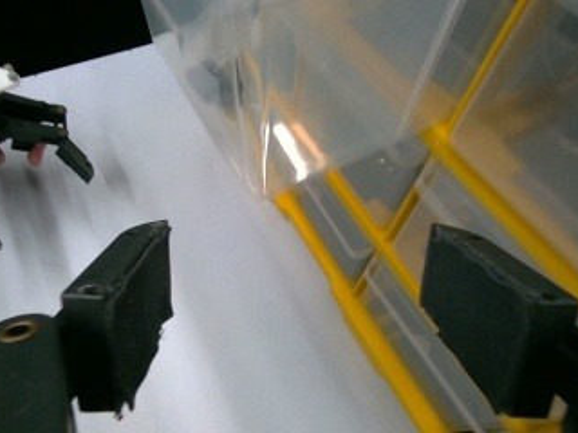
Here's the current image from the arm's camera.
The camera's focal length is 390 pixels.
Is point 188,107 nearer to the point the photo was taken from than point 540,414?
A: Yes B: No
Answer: B
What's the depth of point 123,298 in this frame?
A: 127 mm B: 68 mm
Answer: B
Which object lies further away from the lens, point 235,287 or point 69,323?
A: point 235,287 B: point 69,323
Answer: A
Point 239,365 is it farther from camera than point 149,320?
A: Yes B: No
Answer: A
